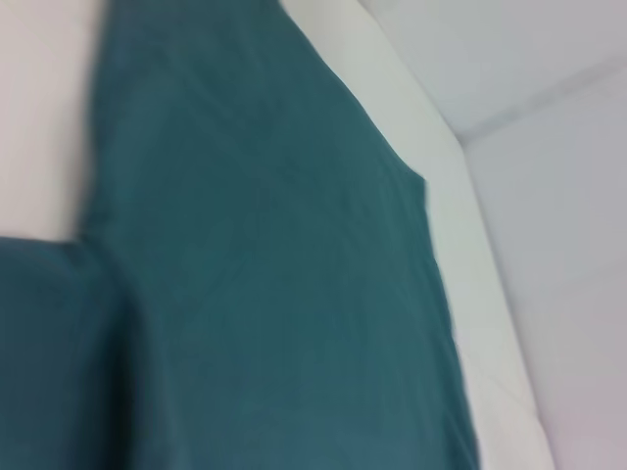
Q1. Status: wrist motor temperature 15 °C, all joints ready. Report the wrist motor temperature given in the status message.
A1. 15 °C

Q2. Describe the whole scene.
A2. A large, dark teal piece of what looks like fabric lies across a cream surface. At the right is a pale grey area with a faint darker line on it, and the whole view is rather blurry.

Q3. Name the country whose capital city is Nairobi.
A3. Nairobi is the capital of Kenya.

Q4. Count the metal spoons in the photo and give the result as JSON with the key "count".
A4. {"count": 0}

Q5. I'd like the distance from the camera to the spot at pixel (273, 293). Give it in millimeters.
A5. 405 millimetres

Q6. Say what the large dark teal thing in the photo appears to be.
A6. A piece of fabric

